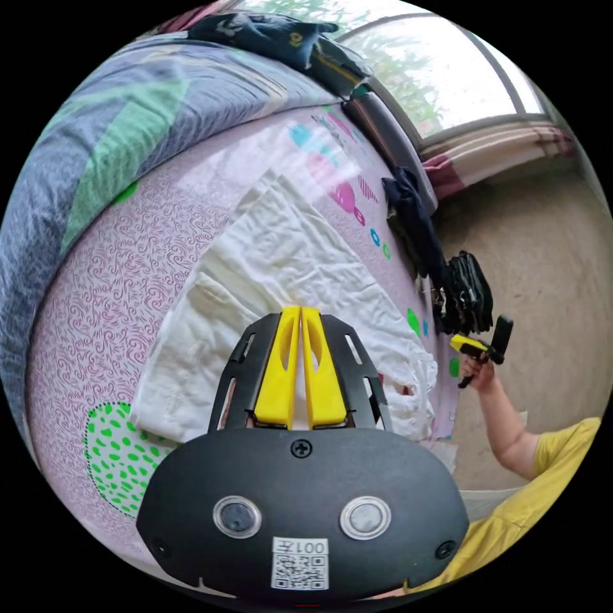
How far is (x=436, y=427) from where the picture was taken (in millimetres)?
658

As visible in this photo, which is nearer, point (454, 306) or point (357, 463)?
point (357, 463)

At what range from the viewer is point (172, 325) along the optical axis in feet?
0.323

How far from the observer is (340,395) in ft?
0.230

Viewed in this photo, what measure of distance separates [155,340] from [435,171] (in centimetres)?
162.8

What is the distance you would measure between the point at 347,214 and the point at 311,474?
1.204 ft

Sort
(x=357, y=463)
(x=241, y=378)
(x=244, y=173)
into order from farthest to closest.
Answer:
(x=244, y=173) > (x=241, y=378) > (x=357, y=463)

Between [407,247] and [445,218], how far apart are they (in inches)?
49.34

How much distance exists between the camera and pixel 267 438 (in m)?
0.048

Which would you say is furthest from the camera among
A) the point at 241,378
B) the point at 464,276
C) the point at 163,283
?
the point at 464,276

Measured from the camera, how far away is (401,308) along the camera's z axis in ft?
1.462

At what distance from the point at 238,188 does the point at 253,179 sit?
0.097 feet

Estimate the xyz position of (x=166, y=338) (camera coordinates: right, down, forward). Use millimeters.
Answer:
(-93, 17, 94)

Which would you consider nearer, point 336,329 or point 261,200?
point 336,329

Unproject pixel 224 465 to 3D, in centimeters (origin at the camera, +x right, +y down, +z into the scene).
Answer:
(-2.6, 4.6, 3.9)

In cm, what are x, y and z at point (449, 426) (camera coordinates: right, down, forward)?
(78.9, 64.1, 71.4)

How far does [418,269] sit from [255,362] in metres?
0.694

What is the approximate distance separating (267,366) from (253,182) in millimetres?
206

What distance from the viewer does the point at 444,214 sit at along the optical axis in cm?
121.9

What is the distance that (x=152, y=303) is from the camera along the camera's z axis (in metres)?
0.093

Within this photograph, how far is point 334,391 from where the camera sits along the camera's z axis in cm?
7.1

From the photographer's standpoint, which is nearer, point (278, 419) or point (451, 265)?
point (278, 419)

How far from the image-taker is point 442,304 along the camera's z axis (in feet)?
2.282
